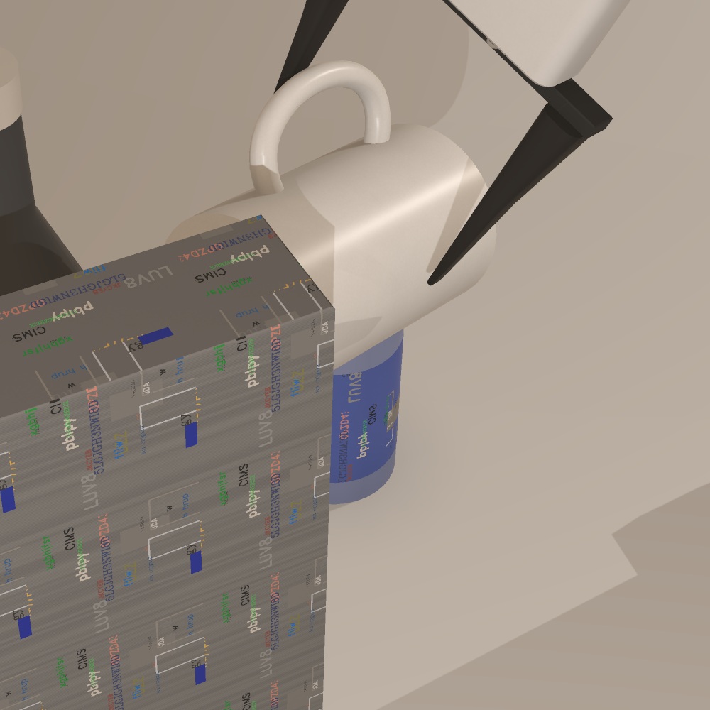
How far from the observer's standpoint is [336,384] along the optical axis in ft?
2.895

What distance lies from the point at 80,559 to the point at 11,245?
14.0 centimetres

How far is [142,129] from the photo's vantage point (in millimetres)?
1146

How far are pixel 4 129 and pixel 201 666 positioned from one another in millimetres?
198

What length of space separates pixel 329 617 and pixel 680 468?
19.6 centimetres

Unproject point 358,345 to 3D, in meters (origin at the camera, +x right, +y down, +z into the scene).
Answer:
(0.001, -0.003, 0.712)

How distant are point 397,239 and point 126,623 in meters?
0.171

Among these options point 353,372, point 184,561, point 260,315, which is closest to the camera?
point 260,315

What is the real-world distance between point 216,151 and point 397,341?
0.937ft

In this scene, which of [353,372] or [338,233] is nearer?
[338,233]

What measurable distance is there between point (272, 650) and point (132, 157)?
486mm

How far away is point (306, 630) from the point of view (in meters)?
0.706

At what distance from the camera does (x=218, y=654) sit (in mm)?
689

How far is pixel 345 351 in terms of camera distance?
0.705 m

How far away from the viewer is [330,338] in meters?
0.612

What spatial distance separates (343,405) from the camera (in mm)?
892

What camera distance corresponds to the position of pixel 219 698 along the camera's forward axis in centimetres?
70.6

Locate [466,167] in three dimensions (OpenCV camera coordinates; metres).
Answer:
(0.042, -0.072, 0.752)

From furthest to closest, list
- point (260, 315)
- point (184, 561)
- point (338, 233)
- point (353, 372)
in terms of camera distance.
point (353, 372) → point (338, 233) → point (184, 561) → point (260, 315)

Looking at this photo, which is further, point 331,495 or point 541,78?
point 331,495

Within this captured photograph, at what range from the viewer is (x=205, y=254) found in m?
0.620

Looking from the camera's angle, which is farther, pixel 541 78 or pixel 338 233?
pixel 338 233

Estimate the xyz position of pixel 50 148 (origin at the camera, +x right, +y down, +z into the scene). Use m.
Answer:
(-0.175, -0.119, 1.131)
